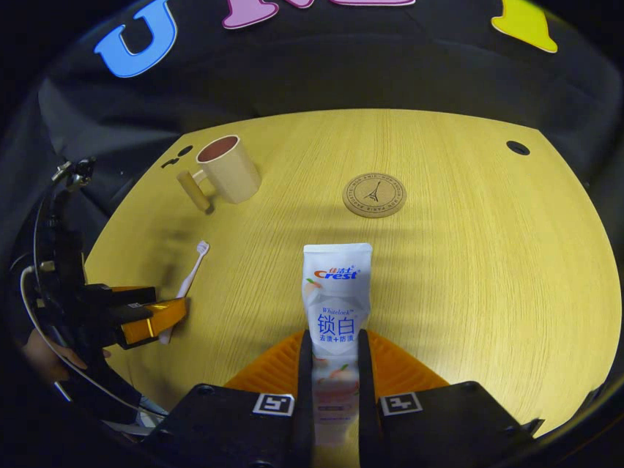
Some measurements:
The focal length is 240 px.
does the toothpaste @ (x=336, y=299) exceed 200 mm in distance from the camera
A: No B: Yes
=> A: No
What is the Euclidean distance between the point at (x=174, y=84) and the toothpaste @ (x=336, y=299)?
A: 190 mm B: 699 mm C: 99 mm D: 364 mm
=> B: 699 mm
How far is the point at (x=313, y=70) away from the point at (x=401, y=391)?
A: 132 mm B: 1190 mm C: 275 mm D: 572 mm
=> D: 572 mm
